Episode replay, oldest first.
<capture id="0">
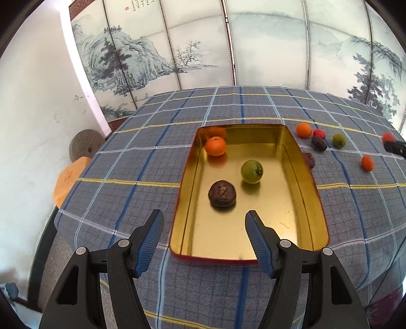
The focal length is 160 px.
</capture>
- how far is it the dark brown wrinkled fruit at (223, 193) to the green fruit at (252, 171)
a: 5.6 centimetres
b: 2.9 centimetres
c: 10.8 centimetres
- a: 5.6 centimetres
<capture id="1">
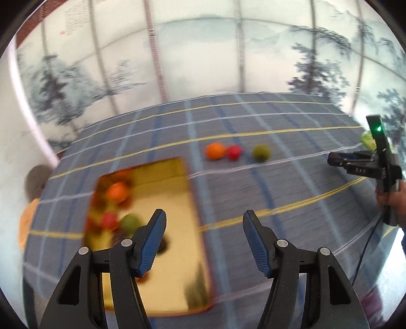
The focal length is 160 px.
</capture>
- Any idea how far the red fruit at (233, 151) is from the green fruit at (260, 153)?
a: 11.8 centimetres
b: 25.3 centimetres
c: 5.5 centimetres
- c: 5.5 centimetres
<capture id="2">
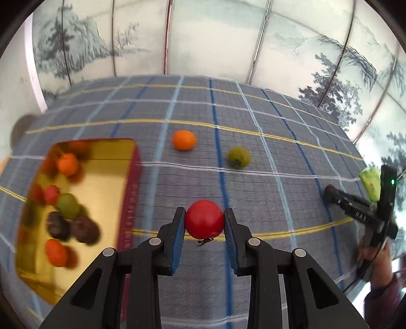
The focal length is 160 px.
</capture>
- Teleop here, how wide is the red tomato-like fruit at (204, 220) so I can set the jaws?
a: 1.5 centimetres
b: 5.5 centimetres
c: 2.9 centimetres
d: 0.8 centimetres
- c: 2.9 centimetres
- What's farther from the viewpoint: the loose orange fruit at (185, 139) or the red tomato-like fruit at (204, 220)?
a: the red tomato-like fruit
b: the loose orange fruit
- b: the loose orange fruit
